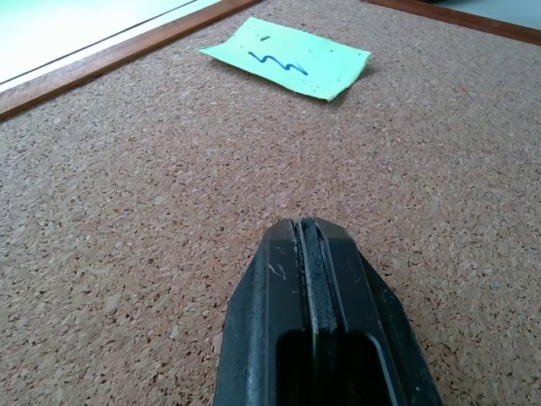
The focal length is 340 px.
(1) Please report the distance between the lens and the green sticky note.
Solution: Approximately 18.5 cm.
